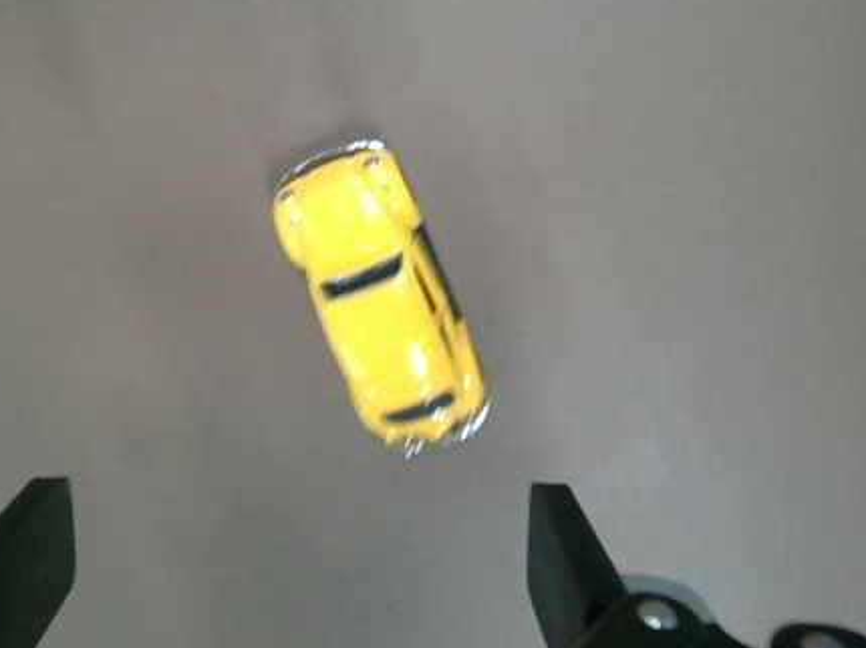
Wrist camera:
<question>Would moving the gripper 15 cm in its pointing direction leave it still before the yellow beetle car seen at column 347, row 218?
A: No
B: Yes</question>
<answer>A</answer>
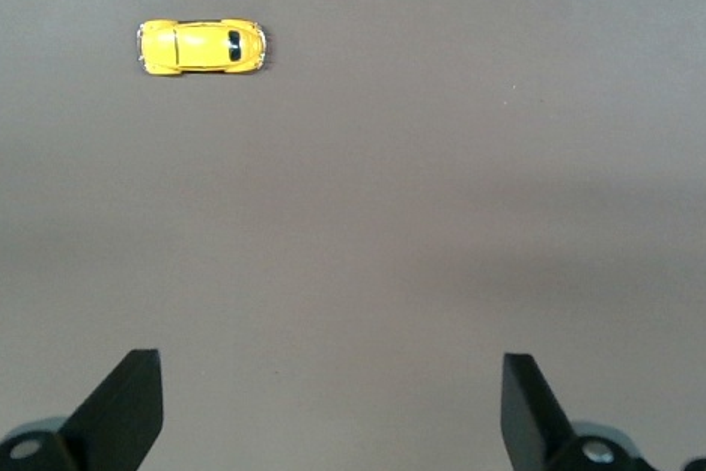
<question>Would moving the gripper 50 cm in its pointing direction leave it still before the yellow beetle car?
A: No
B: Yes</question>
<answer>A</answer>
